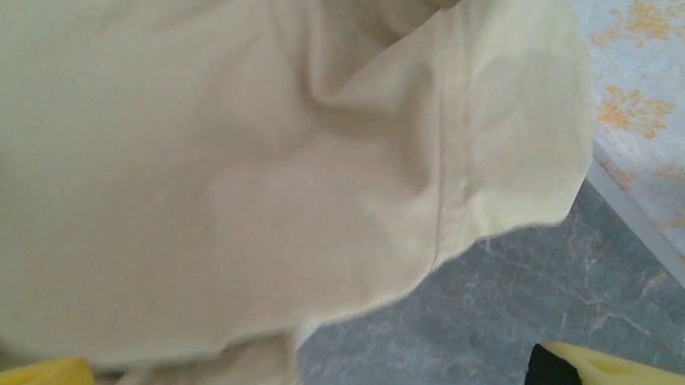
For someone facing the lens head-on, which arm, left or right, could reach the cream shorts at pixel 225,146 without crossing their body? right
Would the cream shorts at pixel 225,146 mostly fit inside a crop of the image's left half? yes
